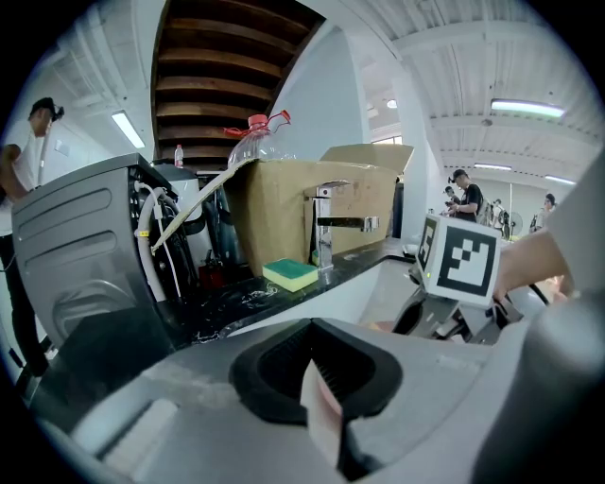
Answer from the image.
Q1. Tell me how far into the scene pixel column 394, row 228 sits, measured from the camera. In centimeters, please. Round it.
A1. About 136 cm.

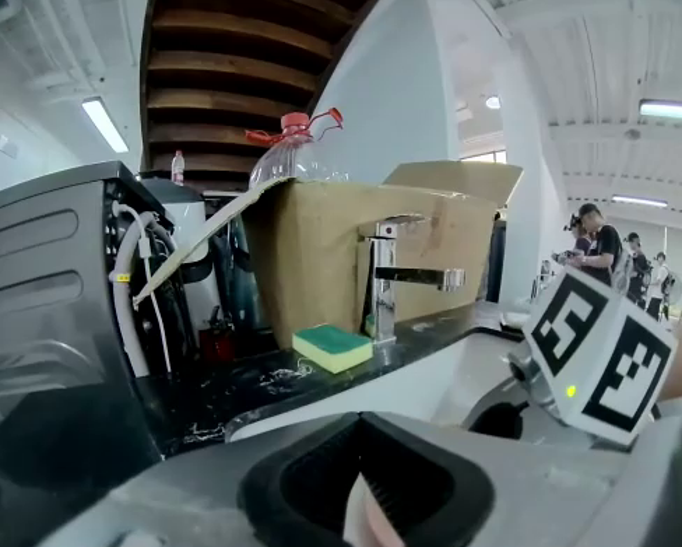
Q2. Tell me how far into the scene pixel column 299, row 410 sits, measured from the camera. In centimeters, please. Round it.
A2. About 17 cm.

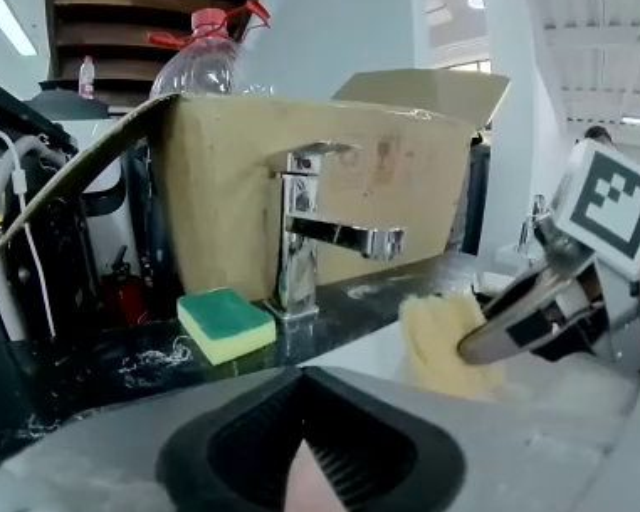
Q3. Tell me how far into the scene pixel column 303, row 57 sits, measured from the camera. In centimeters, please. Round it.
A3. About 106 cm.

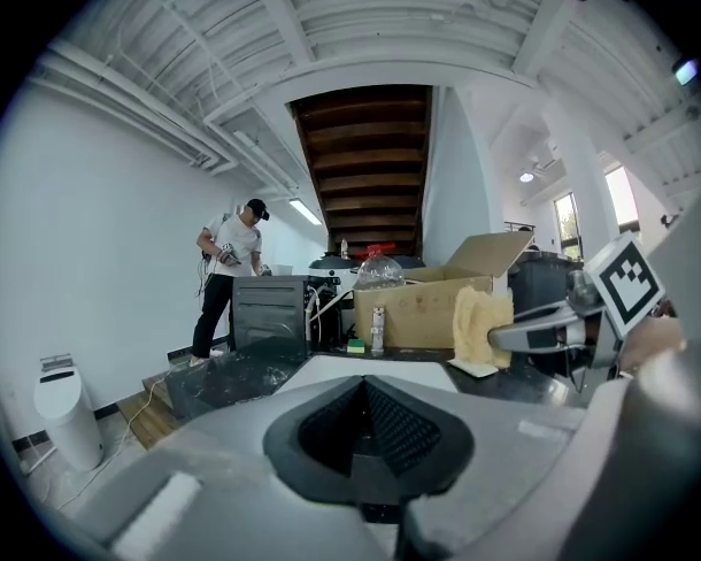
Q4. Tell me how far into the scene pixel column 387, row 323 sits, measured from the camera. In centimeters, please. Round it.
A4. About 65 cm.

